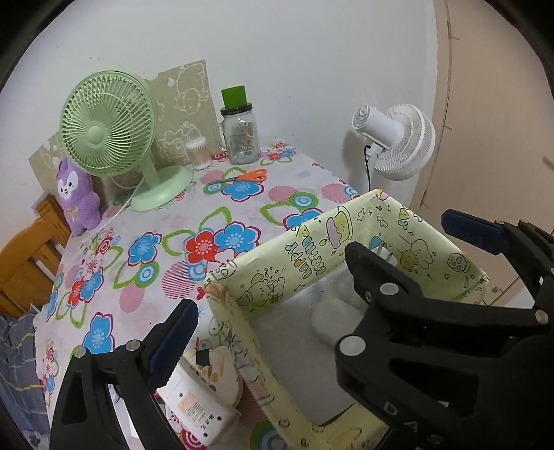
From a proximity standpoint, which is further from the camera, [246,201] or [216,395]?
[246,201]

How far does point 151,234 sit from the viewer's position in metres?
0.34

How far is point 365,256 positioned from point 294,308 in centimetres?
14.2

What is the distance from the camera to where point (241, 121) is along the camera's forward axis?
404mm

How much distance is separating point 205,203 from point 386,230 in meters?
0.32

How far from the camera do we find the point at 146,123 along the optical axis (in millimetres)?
267

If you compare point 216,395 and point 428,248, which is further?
point 428,248

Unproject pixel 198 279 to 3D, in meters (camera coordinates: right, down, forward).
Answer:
(-0.108, 0.050, 0.268)

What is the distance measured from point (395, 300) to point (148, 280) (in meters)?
0.32

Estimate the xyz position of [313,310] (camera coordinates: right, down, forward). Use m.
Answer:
(0.034, 0.068, 0.204)

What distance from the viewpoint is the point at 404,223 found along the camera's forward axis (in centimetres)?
18.4

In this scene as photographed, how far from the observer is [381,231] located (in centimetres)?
21.6

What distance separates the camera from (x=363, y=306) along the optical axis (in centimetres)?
20.3

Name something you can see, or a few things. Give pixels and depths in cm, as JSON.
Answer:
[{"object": "cream pouch", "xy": [225, 374], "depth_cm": 16.8}, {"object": "yellow cartoon-print box", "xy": [322, 235], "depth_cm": 18.9}, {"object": "white labelled block", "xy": [197, 412], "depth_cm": 12.7}, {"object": "white rounded case", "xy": [329, 320], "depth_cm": 18.9}]

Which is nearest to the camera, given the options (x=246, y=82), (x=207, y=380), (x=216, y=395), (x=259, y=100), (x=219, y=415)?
(x=219, y=415)

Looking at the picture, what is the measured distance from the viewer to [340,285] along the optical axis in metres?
0.23

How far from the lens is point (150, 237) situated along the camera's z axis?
0.34m

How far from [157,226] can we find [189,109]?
1.074 feet
